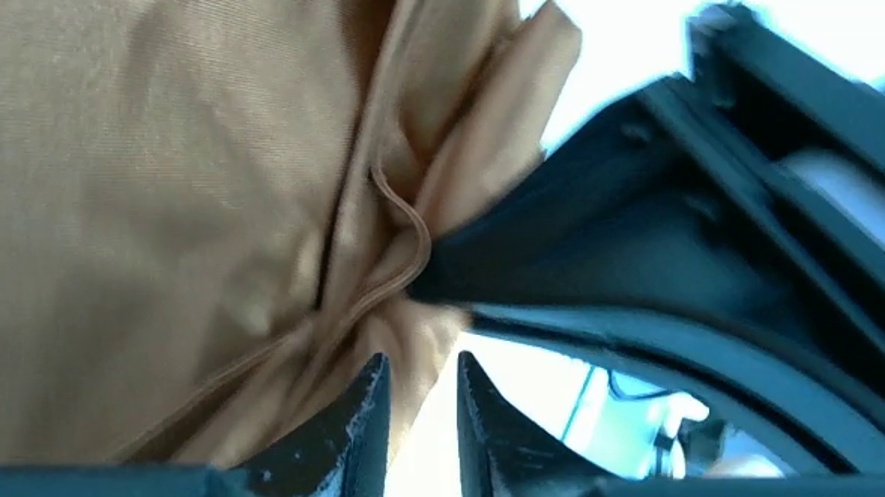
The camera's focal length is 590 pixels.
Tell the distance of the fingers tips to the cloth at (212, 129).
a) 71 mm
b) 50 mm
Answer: a)
